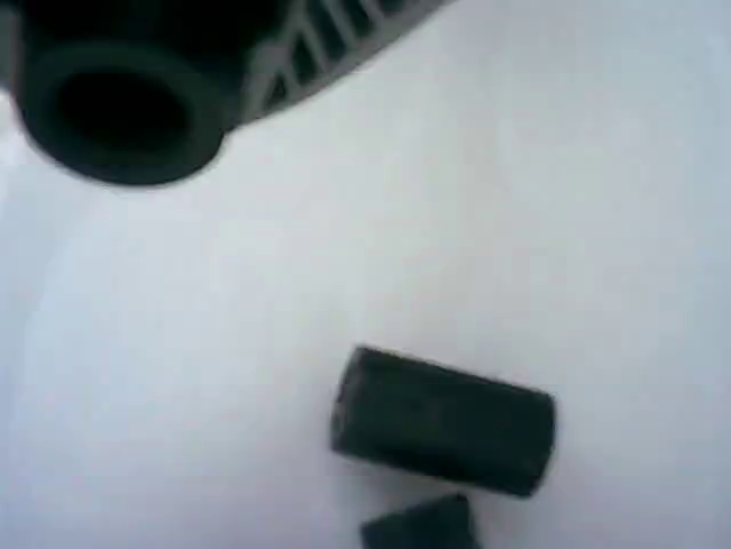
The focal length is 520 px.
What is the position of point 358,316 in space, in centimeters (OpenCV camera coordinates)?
(0.0, 2.2, 22.6)

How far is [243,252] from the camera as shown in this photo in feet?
0.726

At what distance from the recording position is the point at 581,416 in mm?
234

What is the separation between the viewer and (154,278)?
227mm

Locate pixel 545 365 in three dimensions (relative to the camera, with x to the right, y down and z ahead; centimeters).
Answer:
(8.2, 4.3, 22.8)

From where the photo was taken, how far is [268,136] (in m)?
0.207

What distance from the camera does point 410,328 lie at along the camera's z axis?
0.227m

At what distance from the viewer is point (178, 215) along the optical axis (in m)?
0.218

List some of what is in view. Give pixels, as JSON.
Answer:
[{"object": "sleeve", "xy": [114, 109]}]

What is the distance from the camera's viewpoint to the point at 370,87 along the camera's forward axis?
19.9cm

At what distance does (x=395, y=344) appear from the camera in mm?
229
